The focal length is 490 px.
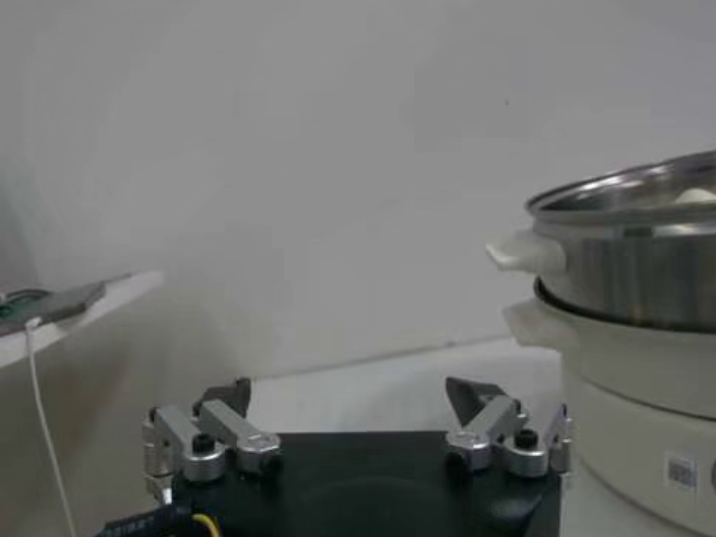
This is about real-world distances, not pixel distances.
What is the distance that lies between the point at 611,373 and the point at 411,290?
0.409m

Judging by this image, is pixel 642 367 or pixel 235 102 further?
pixel 235 102

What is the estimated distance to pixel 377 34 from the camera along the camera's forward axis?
0.665 metres

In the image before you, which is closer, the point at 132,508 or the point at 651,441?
the point at 651,441

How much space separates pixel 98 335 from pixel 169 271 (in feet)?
0.567

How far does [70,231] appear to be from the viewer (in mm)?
748

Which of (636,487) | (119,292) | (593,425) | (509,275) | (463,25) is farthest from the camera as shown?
(509,275)

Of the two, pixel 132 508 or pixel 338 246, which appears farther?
pixel 132 508

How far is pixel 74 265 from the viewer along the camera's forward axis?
75.8 centimetres

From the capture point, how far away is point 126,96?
27.63 inches

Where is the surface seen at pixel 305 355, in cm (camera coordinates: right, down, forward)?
(-8.4, 13.8, 76.3)

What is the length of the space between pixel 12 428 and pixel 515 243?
3.040 feet

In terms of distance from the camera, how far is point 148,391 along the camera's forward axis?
79.3 centimetres

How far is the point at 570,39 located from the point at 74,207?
2.491 feet

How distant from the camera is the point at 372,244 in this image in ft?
2.369

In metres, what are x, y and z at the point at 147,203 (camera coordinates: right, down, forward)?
(-0.327, -0.101, 0.731)

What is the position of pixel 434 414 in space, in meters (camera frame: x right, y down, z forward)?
(0.085, 0.165, 0.554)

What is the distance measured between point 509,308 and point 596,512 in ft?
0.534

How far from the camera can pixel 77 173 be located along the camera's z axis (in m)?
0.729

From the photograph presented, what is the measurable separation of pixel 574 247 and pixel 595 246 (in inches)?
0.72

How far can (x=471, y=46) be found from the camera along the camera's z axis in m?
0.662

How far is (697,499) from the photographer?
0.994 ft

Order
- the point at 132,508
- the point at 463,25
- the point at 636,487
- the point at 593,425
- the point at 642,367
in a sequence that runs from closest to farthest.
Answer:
the point at 642,367 < the point at 636,487 < the point at 593,425 < the point at 463,25 < the point at 132,508
